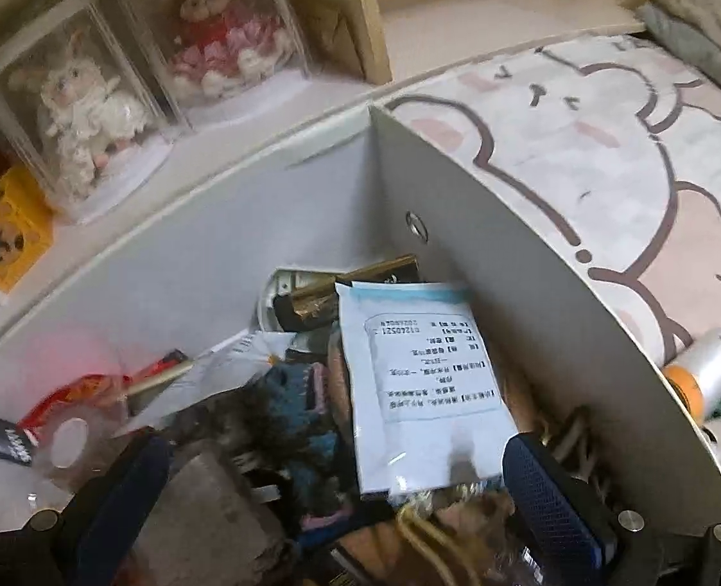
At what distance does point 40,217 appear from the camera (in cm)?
33.4

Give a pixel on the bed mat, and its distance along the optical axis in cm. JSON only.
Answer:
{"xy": [624, 181], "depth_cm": 29.4}

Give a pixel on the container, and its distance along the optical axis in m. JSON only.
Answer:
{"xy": [231, 238], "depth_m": 0.193}

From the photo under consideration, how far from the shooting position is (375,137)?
0.195 meters

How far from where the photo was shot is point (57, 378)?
0.579 ft

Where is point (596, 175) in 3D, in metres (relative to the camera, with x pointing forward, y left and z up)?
(0.300, -0.212, 0.108)

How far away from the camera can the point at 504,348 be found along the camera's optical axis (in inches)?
7.27

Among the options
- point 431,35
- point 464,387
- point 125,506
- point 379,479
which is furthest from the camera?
point 431,35

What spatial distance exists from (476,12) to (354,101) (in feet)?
1.052

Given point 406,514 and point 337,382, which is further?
point 337,382

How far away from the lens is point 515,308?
16.5 cm

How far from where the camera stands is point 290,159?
6.99 inches

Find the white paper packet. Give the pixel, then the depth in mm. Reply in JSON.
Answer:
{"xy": [419, 386], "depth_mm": 148}

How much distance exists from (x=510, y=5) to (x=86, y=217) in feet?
2.214

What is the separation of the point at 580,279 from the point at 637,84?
458 mm

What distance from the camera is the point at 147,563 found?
0.425 ft

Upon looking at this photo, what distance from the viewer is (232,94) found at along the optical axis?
36.8cm

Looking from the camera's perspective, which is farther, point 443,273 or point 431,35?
point 431,35

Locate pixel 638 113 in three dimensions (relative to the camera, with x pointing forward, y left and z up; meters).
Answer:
(0.339, -0.320, 0.211)

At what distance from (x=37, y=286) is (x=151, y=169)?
0.567 ft

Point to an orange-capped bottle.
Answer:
(709, 372)
